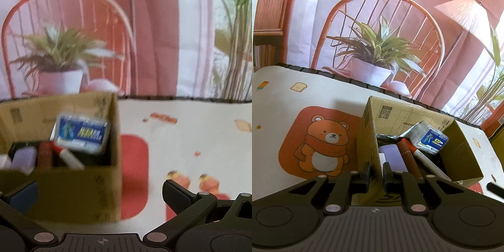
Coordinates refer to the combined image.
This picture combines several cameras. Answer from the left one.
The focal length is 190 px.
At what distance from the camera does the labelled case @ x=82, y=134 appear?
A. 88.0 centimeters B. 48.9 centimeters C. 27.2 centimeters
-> C
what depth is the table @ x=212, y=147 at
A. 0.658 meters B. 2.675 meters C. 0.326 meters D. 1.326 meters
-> C
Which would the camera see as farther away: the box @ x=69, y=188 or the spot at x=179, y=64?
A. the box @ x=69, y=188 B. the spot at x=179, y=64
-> B
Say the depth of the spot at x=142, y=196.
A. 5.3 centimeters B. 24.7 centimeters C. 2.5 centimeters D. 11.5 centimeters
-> B
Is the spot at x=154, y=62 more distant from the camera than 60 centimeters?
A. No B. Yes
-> A
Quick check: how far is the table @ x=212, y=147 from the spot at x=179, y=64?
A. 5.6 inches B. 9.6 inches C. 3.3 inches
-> B
